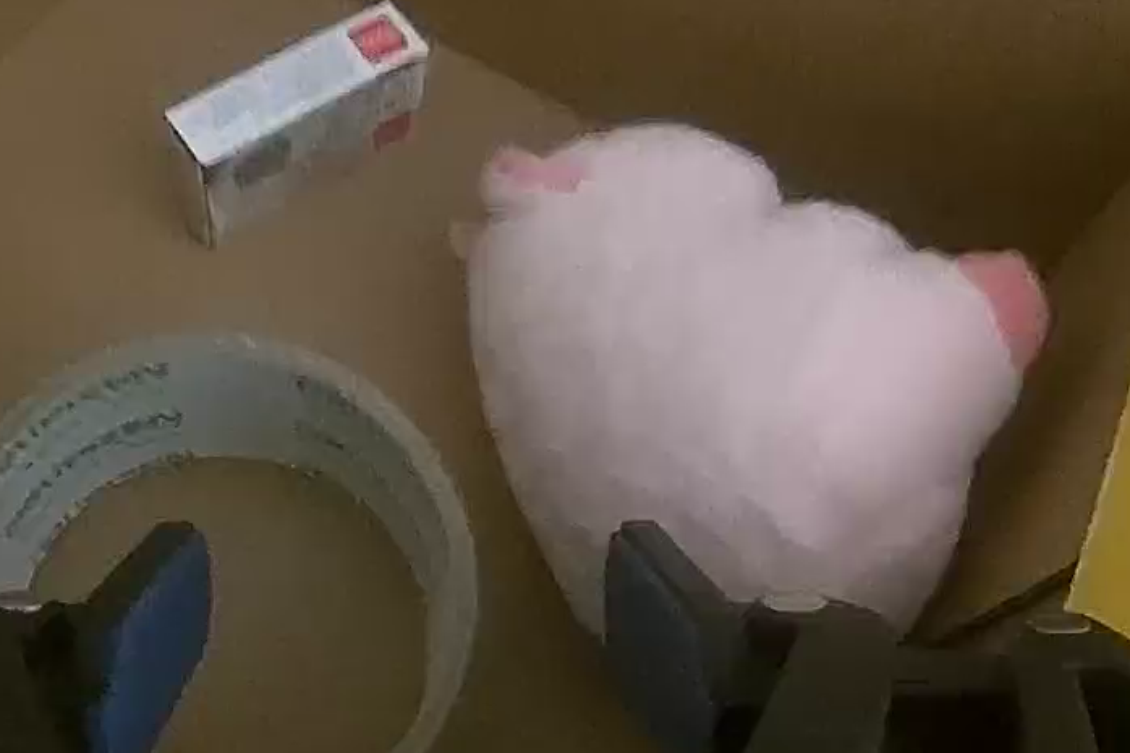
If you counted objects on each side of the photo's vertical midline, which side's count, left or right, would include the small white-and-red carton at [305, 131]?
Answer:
Left
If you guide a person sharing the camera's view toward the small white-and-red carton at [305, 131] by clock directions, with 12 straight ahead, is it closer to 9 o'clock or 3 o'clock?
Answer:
9 o'clock
